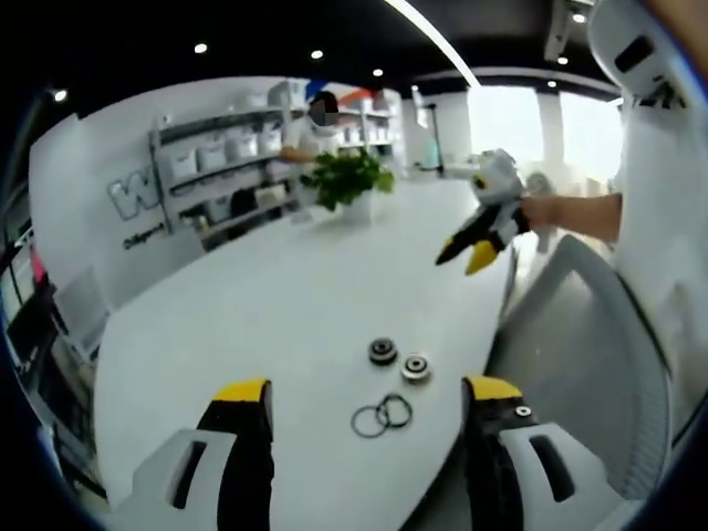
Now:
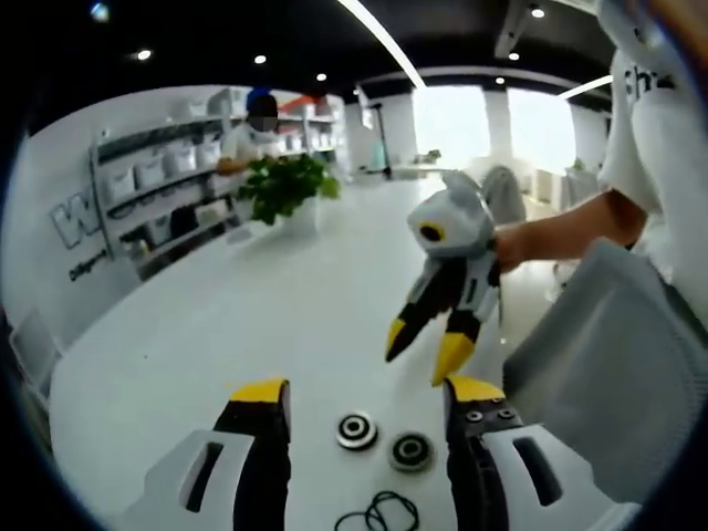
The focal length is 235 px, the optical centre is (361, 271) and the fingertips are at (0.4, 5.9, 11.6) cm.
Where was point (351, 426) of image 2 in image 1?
[380, 346]
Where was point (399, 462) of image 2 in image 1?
[407, 371]
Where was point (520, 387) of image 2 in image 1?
[508, 344]
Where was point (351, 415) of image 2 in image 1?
[381, 338]
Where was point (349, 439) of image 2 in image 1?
[377, 354]
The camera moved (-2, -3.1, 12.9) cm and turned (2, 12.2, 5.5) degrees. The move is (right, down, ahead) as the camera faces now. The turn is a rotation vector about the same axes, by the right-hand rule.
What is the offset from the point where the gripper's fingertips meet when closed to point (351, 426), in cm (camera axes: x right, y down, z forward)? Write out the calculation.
Match in image 1: (380, 346)
Lens distortion: too large to triangulate
Estimated depth: about 19.0 cm
Right of the camera: about -1.0 cm
Down from the camera: about 14.9 cm
Offset = (right, down, depth) - fingertips = (-1.0, 14.9, 19.0) - (0.4, 5.9, 11.6) = (-1.4, 9.0, 7.4) cm
Between the fingers? no
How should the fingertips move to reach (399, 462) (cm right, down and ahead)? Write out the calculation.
Match in image 1: (407, 371)
Lens distortion: too large to triangulate
Estimated depth: about 14.9 cm
Right of the camera: about 3.3 cm
Down from the camera: about 16.4 cm
Offset = (right, down, depth) - fingertips = (3.3, 16.4, 14.9) - (0.4, 5.9, 11.6) = (2.9, 10.5, 3.3) cm
Between the fingers? no
